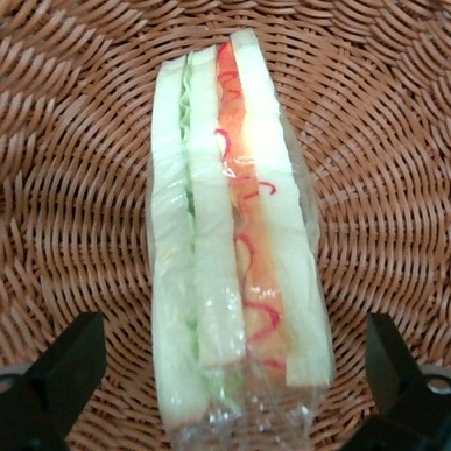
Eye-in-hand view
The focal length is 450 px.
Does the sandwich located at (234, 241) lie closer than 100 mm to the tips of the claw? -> Yes
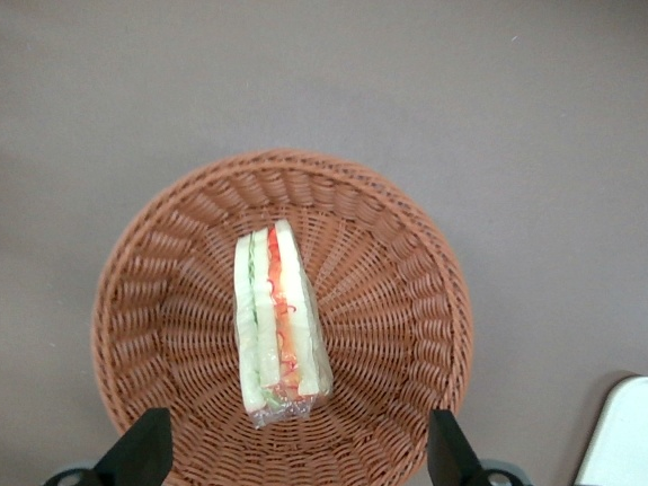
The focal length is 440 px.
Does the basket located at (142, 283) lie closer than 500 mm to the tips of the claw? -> Yes
